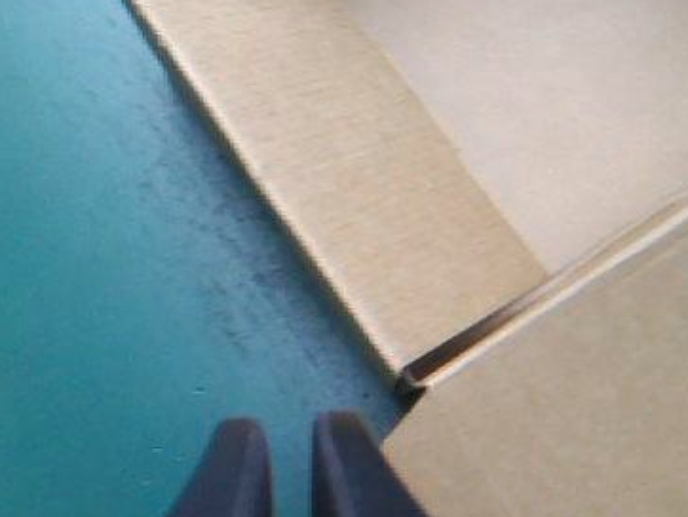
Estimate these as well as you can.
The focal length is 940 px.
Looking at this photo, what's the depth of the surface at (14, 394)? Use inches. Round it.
16
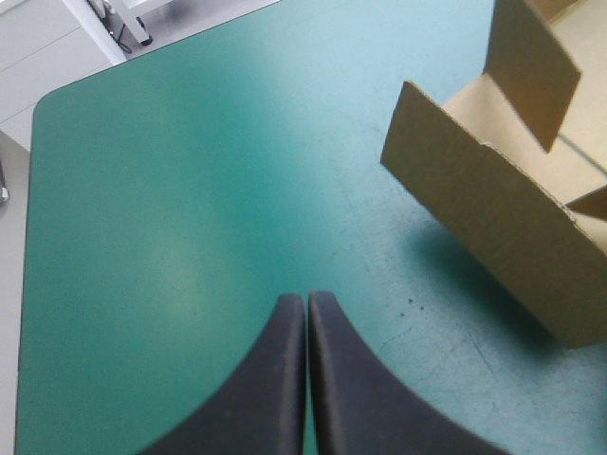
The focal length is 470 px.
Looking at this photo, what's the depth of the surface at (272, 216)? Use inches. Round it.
19
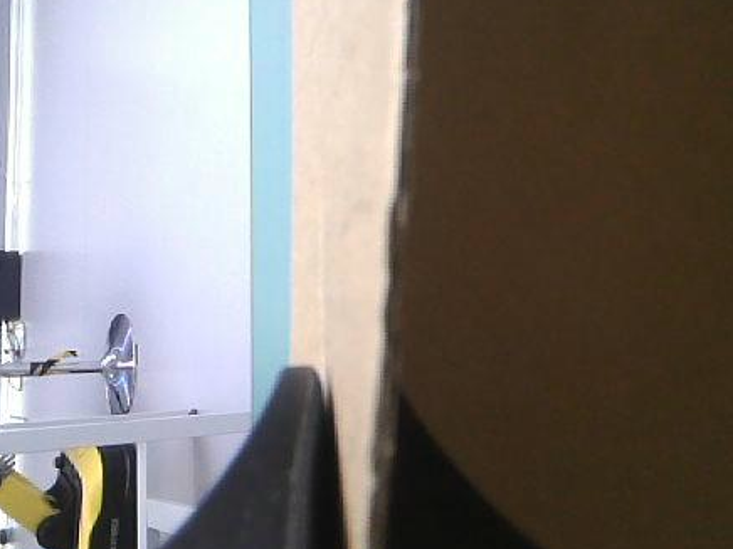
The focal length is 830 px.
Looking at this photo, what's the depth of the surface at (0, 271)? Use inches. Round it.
147
